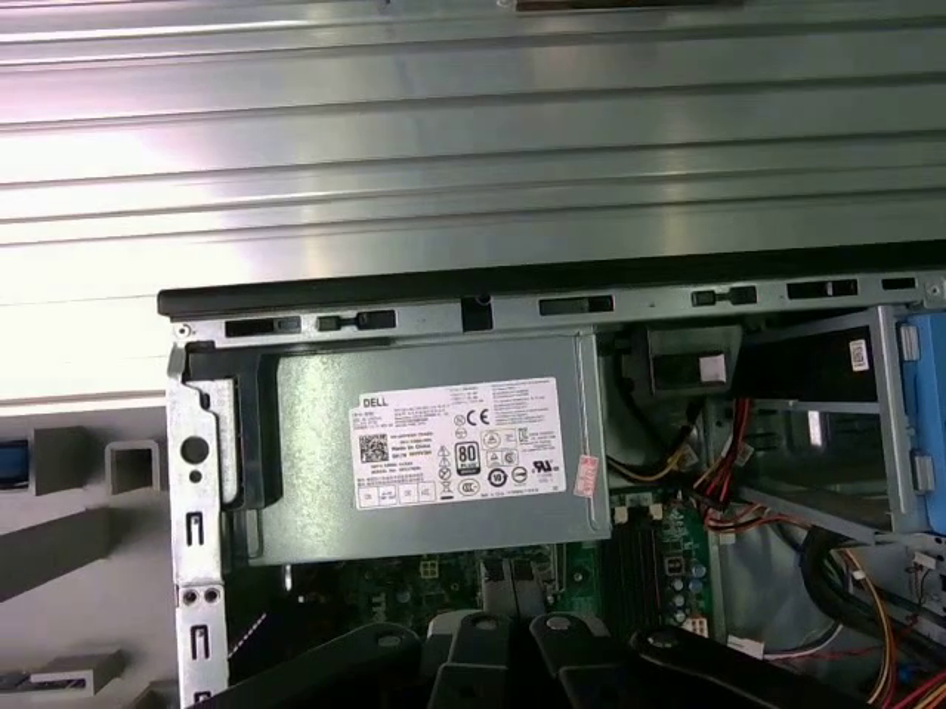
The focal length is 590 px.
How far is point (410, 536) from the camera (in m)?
0.21
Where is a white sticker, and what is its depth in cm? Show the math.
Location: (467, 442)
Opposite edges: (352, 453), (561, 434)
Size in pixels = √((561 − 352)² + (453 − 434)²) = 210 px
Actual size ≈ 7.7 cm
Depth = focal length × actual size / size in pixels = 590 × 7.7 / 210 = 21.6 cm
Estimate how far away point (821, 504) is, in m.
0.27
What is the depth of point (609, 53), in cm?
38.9
